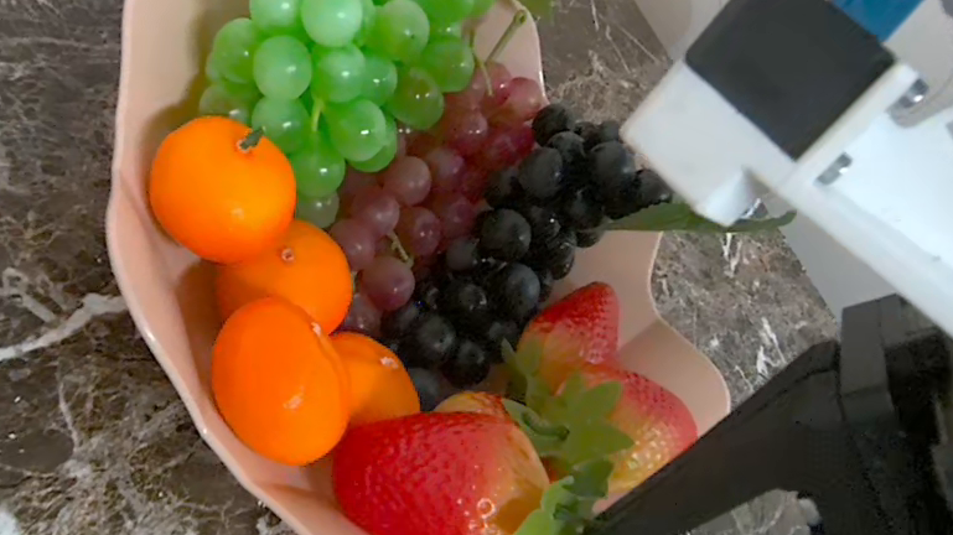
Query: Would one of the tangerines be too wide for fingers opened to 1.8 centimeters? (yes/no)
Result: Yes.
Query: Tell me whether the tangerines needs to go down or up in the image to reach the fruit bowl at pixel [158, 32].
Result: up
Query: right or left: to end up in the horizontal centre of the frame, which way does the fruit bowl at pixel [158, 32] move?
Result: right
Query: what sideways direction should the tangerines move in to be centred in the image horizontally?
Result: right
